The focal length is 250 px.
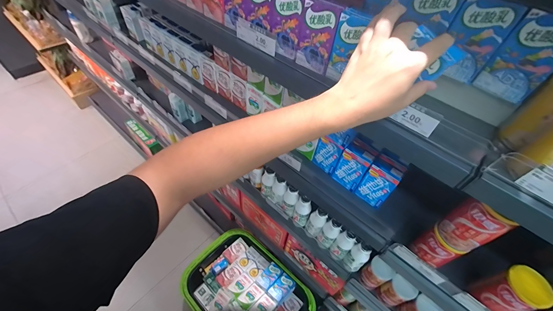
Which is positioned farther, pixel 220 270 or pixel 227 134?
pixel 220 270

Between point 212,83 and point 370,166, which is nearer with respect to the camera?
point 370,166

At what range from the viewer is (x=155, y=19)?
2.909 ft

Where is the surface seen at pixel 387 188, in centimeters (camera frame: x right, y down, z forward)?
(23.8, 7.1, 53.5)

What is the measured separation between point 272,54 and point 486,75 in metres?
0.335

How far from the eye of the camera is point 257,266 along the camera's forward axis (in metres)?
1.137

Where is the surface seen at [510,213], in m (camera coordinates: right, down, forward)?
(0.358, 0.088, 0.380)

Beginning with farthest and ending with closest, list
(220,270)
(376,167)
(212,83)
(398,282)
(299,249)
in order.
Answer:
1. (220,270)
2. (299,249)
3. (212,83)
4. (398,282)
5. (376,167)

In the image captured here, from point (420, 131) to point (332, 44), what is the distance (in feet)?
0.619

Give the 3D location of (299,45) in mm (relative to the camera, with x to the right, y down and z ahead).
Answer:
(42, -195, 442)

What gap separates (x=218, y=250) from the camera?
1.195m

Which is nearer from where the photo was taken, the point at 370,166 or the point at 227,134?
the point at 227,134

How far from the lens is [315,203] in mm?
735

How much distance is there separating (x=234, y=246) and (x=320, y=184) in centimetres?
69.0

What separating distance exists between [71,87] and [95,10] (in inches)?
59.48

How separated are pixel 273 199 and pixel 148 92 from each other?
2.951 feet

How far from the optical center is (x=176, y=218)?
1482mm

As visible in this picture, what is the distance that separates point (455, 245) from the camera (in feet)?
1.435

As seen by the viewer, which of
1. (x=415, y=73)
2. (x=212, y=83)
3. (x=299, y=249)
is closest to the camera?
(x=415, y=73)

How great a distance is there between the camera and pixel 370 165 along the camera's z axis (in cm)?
53.8

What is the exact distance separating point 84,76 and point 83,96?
0.166 m

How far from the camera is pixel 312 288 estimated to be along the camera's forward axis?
103.7 centimetres

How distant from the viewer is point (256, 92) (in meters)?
0.686
